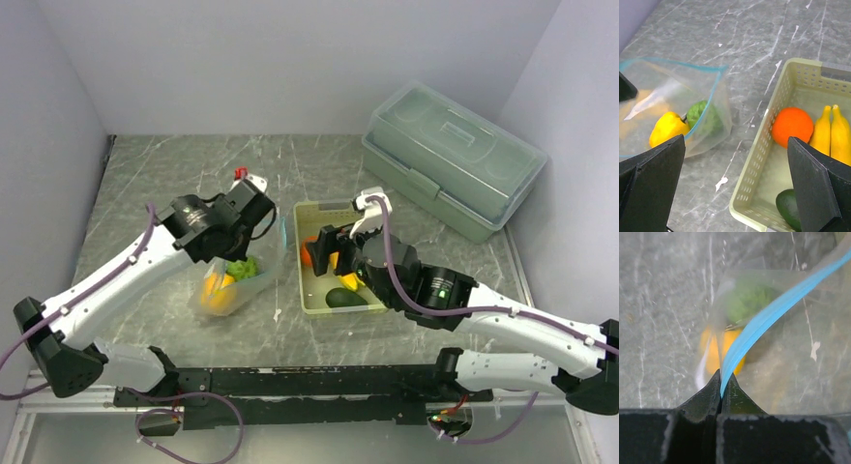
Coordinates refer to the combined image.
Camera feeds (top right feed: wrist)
depth at the table at (x=753, y=29): 0.561m
the zip-top bag at (x=656, y=96) depth value: 0.561m
the avocado at (x=789, y=206) to the bumpy green fruit at (x=695, y=111) straight line: 0.241m
the yellow-orange pepper at (x=667, y=126) observed depth: 0.423m
